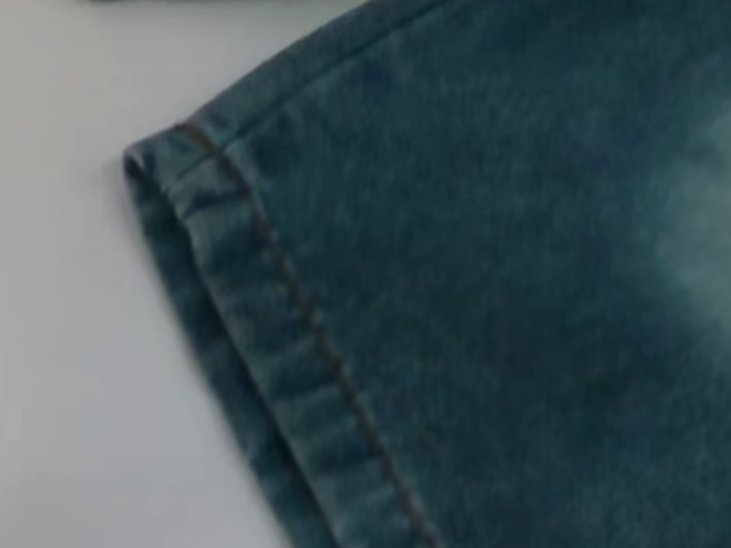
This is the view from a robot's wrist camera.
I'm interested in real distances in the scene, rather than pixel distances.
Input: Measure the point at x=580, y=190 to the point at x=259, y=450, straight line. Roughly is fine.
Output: Approx. 96 mm.
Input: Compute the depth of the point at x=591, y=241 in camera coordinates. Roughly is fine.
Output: Approx. 252 mm.
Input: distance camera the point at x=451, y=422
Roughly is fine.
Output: Approx. 235 mm.
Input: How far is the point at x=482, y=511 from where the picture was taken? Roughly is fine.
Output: Approx. 228 mm.
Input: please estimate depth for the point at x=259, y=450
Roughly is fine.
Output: Approx. 233 mm.
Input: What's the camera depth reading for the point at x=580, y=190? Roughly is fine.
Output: Approx. 257 mm.
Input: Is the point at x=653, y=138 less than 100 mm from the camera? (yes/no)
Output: No.
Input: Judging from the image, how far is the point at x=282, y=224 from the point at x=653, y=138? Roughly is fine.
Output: Approx. 90 mm.
